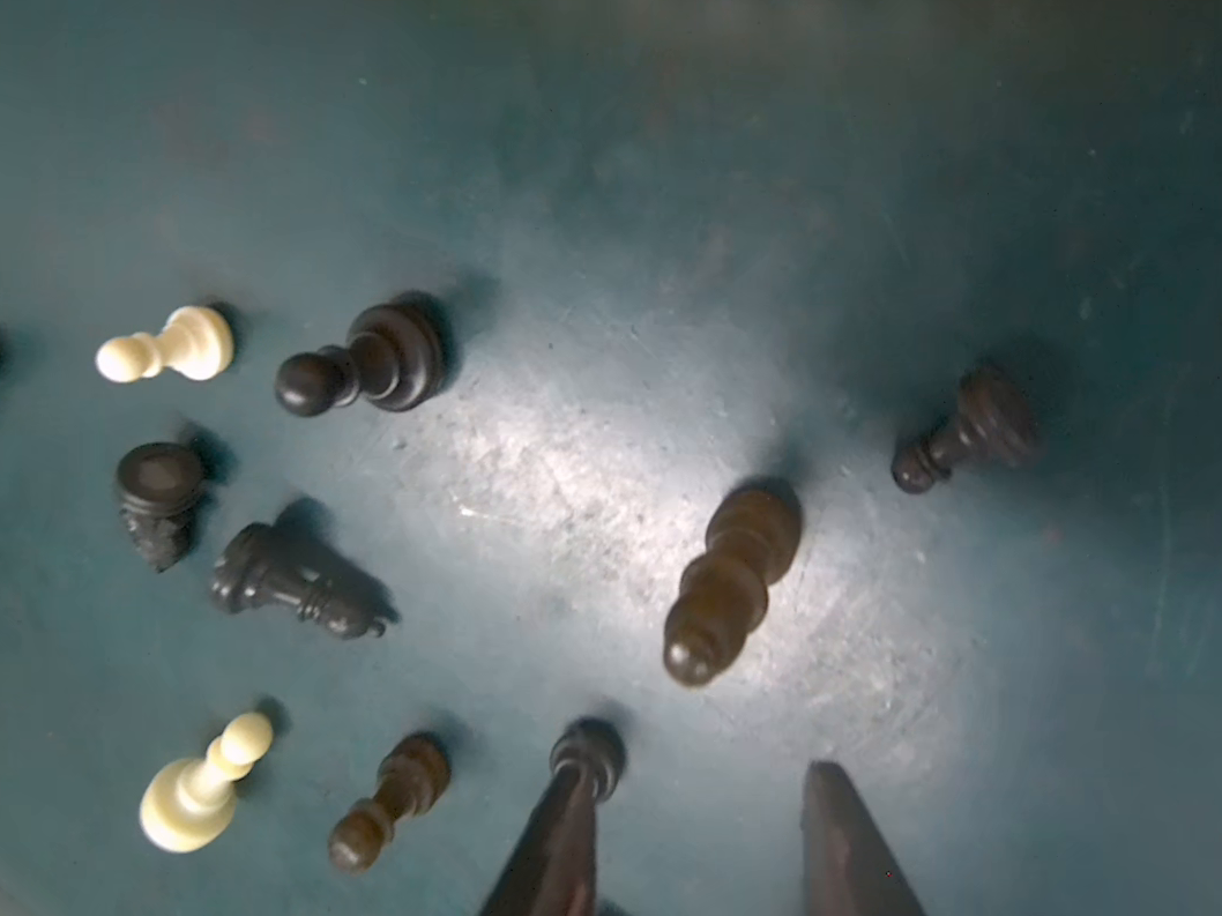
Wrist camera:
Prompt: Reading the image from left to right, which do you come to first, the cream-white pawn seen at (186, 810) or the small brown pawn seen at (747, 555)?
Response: the cream-white pawn

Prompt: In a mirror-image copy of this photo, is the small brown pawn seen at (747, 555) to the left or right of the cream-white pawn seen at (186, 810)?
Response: left

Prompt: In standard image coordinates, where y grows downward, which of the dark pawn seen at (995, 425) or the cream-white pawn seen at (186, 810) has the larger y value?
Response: the cream-white pawn

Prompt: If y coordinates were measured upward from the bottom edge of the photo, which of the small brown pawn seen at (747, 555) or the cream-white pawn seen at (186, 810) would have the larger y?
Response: the small brown pawn

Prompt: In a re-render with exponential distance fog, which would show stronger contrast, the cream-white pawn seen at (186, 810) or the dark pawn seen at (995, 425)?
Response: the dark pawn

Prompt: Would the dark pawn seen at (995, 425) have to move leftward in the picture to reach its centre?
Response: yes

